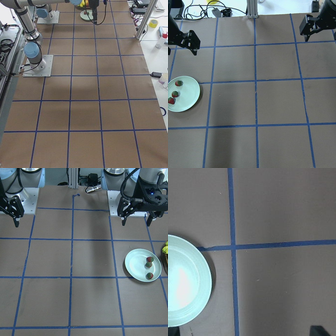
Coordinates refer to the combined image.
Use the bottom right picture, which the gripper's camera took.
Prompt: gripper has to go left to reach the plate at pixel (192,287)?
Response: yes

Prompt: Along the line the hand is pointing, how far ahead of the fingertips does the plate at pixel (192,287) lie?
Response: Approximately 13.2 in.

